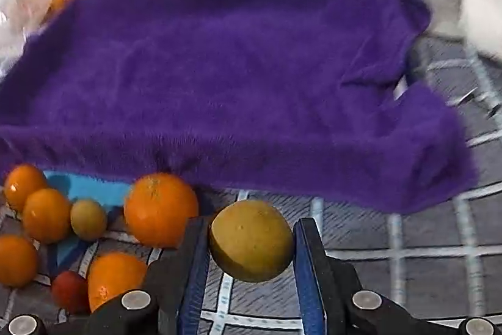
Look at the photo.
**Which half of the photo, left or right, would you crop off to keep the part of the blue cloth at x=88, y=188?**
Right

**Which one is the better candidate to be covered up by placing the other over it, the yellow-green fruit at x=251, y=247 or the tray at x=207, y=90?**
The yellow-green fruit

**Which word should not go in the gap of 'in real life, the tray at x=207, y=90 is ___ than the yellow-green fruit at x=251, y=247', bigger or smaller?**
Smaller

